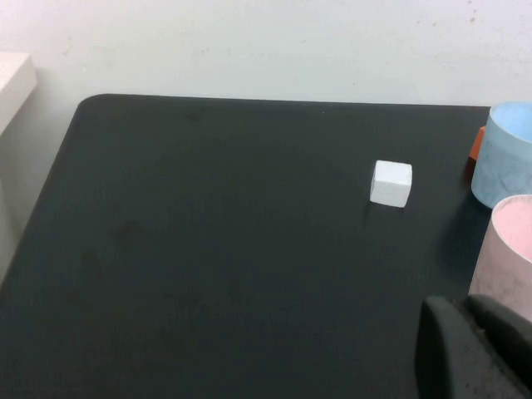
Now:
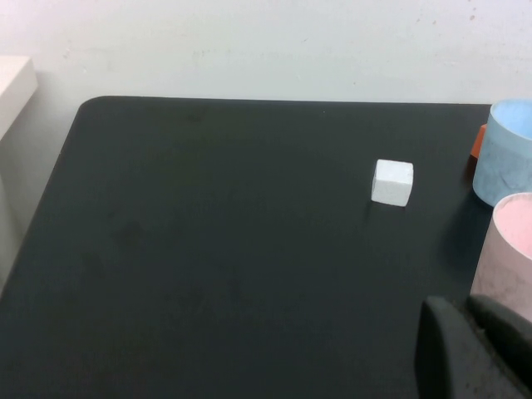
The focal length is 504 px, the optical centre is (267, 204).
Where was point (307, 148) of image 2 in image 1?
[307, 148]
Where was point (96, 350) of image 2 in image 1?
[94, 348]
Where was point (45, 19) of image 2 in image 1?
[45, 16]
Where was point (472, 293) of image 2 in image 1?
[471, 293]
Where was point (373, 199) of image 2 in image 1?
[372, 199]
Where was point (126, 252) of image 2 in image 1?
[124, 250]
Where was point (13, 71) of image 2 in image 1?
[13, 68]
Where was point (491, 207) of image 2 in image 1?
[490, 209]
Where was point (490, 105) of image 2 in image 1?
[489, 108]
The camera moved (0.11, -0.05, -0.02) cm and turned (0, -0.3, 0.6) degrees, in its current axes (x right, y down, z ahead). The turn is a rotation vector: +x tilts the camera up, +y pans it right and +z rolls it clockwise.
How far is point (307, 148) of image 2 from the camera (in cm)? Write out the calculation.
In image 1: (307, 148)
Lens distortion: small
With the camera's turn undone = (307, 148) rotated by (0, 0.3, -0.6) degrees = (309, 148)
Disparity in x = 309 - 307 = 2 px, too small to triangulate
Estimated depth ≈ 55.8 cm
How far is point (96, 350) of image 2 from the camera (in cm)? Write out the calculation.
In image 1: (94, 348)
Lens distortion: small
With the camera's turn undone = (94, 348) rotated by (0, 0.3, -0.6) degrees = (98, 350)
Disparity in x = 98 - 96 = 2 px, too small to triangulate
Estimated depth ≈ 34.7 cm
